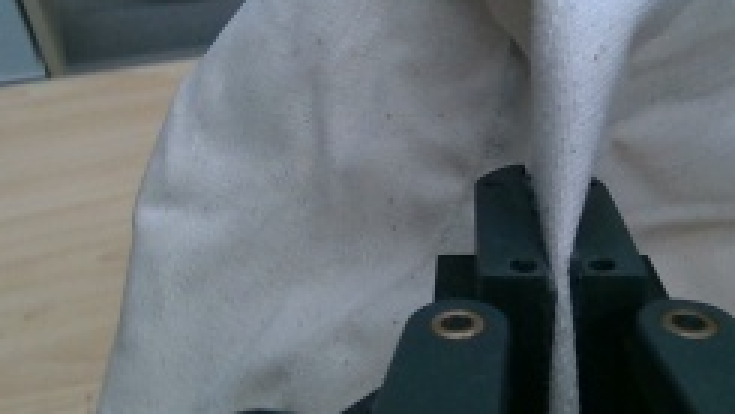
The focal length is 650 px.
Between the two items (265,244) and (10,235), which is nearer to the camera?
(265,244)

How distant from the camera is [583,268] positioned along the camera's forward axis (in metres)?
0.078

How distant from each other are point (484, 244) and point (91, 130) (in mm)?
397

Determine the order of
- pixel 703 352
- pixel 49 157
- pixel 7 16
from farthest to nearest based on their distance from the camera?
pixel 7 16, pixel 49 157, pixel 703 352

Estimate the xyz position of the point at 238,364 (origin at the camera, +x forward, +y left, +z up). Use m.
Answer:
(0.139, 0.026, -0.032)

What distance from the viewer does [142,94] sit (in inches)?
18.22

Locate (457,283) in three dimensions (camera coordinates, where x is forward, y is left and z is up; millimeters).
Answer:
(92, -13, -11)

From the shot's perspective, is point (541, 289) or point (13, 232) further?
point (13, 232)

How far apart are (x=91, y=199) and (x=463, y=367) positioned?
36.0 centimetres

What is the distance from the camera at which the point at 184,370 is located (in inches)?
5.47

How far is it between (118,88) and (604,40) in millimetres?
432

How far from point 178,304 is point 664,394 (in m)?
0.106

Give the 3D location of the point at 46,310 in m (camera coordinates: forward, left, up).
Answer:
(0.331, 0.148, -0.048)

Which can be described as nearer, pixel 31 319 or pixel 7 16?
pixel 31 319

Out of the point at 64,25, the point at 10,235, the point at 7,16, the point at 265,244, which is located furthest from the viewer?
the point at 64,25

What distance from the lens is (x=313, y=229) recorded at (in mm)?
148

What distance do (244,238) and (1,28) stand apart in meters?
1.416

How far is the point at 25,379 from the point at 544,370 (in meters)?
0.283

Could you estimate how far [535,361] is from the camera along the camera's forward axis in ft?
0.263

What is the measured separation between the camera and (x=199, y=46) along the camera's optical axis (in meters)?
1.640

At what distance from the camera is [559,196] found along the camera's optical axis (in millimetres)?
87

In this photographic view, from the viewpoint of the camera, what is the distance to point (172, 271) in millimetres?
144

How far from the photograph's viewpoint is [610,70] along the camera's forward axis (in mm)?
89
